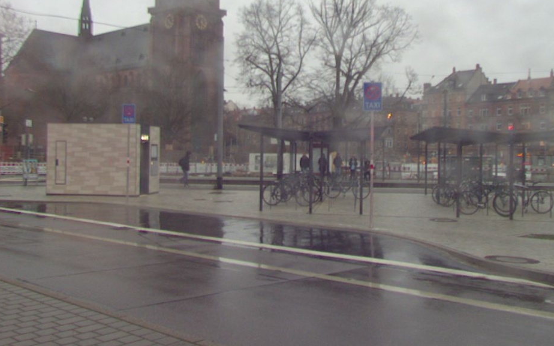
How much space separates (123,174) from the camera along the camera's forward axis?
23.5 meters

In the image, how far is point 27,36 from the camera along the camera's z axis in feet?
223

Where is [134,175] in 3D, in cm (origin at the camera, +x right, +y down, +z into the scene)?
(-549, 9, 2342)

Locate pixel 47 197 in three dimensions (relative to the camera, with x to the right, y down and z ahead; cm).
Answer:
(-904, 93, 2395)

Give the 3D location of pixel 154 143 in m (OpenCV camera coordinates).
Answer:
(-5.14, -1.21, 25.47)

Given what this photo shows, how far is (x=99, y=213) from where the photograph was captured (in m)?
23.5

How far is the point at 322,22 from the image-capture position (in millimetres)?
63341

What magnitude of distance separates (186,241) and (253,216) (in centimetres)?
486

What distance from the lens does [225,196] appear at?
983 inches

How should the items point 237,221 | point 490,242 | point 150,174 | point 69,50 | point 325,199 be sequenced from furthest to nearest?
point 69,50 > point 150,174 > point 325,199 > point 237,221 > point 490,242

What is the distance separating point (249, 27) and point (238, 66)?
4.69 meters

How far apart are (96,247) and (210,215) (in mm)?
8871

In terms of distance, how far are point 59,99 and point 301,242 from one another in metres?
67.5

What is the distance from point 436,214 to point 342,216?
9.91 ft

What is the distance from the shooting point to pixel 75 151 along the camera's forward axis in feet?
77.9

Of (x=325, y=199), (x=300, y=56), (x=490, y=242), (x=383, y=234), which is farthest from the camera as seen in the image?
(x=300, y=56)

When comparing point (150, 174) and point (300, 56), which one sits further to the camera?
point (300, 56)

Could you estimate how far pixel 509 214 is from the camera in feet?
60.4

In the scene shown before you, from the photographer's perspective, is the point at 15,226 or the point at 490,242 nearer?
the point at 490,242

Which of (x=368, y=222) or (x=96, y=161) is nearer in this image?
(x=368, y=222)

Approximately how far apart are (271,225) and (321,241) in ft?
26.6

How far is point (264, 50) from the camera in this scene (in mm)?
67771

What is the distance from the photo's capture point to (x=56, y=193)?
78.3 feet
